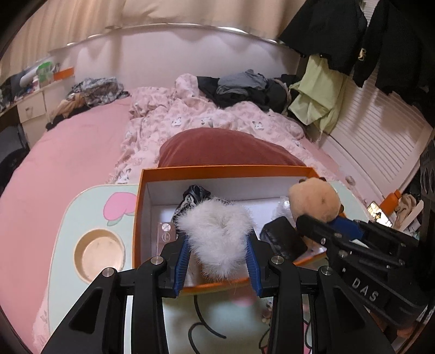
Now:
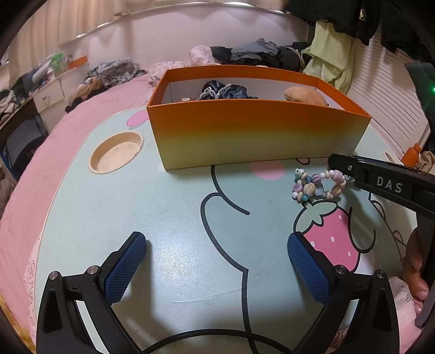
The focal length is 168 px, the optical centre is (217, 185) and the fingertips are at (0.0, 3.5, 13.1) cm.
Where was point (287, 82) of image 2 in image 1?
[276, 177]
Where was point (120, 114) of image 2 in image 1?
[97, 189]
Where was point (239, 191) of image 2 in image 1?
[218, 319]
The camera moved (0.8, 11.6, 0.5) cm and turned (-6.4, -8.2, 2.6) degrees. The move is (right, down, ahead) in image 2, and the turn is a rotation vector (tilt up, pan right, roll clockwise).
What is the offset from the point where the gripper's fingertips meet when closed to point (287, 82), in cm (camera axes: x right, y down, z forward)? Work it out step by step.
Match in image 1: (276, 177)
Lens distortion: too large to triangulate
Depth by eye ~ 20.4 cm
Right of the camera ~ 10.6 cm
Down from the camera ~ -15.6 cm
Offset = (right, down, depth) - fingertips = (10.6, -15.6, 20.4) - (0.0, 3.5, 13.1) = (10.6, -19.1, 7.3) cm
Is that point where the fingertips would close? no
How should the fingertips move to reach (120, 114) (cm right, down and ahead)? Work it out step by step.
Match in image 1: (97, 189)
Lens distortion: too large to triangulate
Depth by eye ~ 24.1 cm
Right of the camera ~ -17.3 cm
Down from the camera ~ -12.5 cm
Offset = (right, down, depth) - fingertips = (-17.3, -12.5, 24.1) - (0.0, 3.5, 13.1) = (-17.3, -16.0, 11.0) cm
Is that point where the fingertips would close? no
